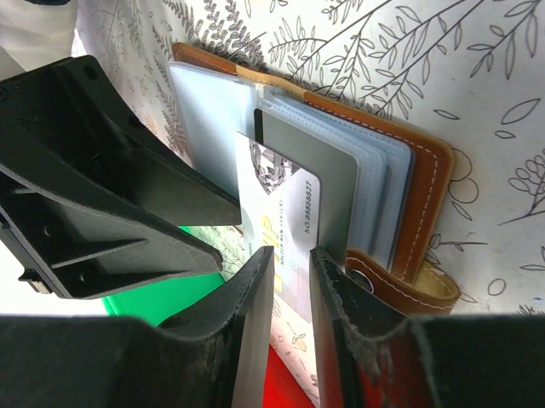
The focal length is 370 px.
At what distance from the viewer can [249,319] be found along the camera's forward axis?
0.080 m

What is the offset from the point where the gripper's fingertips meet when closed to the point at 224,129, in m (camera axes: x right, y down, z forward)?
(-0.031, -0.056, 0.032)

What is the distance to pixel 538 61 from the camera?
0.245 ft

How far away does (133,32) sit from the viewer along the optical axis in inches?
10.33

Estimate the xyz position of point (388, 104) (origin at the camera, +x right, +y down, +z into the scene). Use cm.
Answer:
(3.5, -3.0, 11.0)

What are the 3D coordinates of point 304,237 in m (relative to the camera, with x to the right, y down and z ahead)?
(0.014, 0.015, 0.159)

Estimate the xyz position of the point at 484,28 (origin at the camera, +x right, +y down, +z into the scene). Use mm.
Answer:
(48, -40, 81)

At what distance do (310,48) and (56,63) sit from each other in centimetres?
13.7

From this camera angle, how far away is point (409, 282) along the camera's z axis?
0.123m

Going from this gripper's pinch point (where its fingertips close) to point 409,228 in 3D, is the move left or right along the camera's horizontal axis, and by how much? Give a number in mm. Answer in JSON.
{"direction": "right", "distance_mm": 36}

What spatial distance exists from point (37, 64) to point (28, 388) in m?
0.315

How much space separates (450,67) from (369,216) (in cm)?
5.2

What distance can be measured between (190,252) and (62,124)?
0.092 metres

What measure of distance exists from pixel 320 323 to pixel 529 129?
0.233 feet

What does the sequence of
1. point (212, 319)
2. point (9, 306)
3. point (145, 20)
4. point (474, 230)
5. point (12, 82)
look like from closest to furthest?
point (212, 319), point (474, 230), point (12, 82), point (145, 20), point (9, 306)

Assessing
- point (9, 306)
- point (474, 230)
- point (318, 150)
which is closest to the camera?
point (474, 230)

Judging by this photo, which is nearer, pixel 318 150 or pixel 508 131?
pixel 508 131

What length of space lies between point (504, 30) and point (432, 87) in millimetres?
22

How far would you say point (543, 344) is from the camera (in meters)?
0.030

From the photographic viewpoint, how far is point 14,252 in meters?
0.185

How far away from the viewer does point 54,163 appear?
15.9 centimetres

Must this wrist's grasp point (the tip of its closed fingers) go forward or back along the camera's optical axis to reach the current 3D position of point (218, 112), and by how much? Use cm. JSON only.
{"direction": "forward", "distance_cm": 2.9}

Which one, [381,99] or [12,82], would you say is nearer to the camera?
[381,99]

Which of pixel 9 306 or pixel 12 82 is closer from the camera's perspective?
pixel 12 82

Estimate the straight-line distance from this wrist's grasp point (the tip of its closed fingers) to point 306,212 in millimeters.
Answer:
18

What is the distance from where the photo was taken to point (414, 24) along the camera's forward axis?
0.095 metres

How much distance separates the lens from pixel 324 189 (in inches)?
5.36
